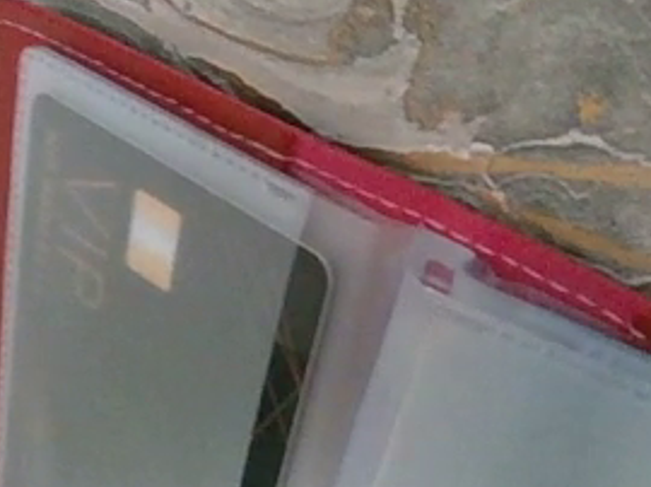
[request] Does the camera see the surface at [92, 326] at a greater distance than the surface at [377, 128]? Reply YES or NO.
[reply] YES
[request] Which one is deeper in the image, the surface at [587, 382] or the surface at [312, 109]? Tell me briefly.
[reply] Farther: the surface at [312, 109]
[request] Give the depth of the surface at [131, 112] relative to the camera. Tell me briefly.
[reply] Maybe 12.3 cm.
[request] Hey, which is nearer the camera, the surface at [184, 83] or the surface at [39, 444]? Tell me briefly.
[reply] Looks like the surface at [184, 83].
